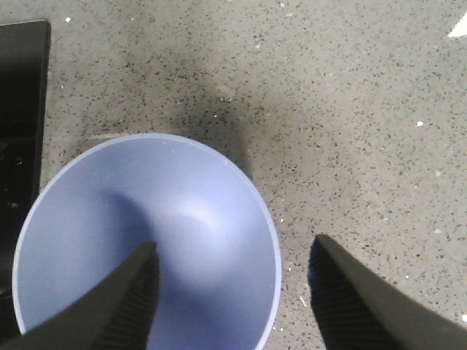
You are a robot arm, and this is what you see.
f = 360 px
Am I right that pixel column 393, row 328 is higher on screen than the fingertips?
no

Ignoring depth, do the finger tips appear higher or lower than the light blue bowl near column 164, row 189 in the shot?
lower

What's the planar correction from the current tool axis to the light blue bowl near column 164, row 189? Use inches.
left by 2.0 inches, then down by 1.3 inches

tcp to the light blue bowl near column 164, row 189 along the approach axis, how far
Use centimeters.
13.8 centimeters

